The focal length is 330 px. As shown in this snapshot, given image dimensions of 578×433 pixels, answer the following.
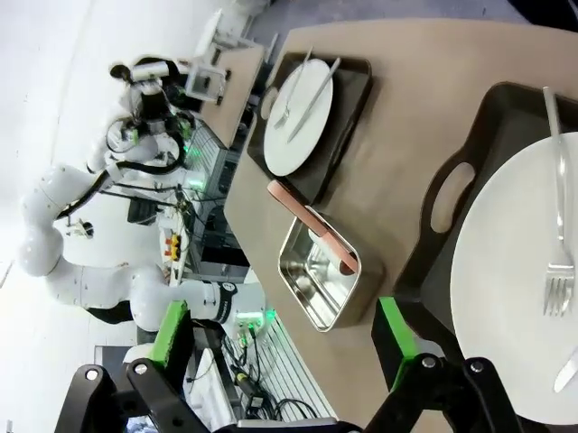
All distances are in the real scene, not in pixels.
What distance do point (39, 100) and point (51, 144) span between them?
651mm

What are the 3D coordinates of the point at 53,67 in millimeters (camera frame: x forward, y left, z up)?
(3079, 3029, 1985)

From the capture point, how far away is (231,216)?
94.7 centimetres

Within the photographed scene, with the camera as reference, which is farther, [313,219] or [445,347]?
[313,219]

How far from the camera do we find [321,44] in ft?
2.203

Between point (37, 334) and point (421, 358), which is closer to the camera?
point (421, 358)

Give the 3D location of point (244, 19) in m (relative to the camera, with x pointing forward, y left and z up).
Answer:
(4.229, 0.681, 3.031)

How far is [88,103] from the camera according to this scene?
358.1cm

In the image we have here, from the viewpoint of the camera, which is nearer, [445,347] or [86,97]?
[445,347]

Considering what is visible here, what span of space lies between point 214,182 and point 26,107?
3.489 m

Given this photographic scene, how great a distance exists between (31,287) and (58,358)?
2.784ft

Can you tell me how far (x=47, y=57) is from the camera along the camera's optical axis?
296.2cm

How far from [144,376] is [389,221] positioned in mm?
390

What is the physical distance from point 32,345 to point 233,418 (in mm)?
2725

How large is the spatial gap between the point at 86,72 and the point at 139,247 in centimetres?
245.9

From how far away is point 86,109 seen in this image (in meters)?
3.607

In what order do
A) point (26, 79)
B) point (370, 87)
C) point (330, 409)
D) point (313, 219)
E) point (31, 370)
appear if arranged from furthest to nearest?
point (26, 79)
point (31, 370)
point (330, 409)
point (370, 87)
point (313, 219)

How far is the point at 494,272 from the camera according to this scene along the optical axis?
0.274 m

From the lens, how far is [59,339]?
8.229ft

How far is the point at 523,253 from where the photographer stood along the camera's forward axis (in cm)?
25.0

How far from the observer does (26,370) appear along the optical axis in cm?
212.0

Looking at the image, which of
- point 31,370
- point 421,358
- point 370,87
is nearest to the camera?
point 421,358

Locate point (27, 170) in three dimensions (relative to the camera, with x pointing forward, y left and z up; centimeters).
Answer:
(345.1, 361.9, 70.2)
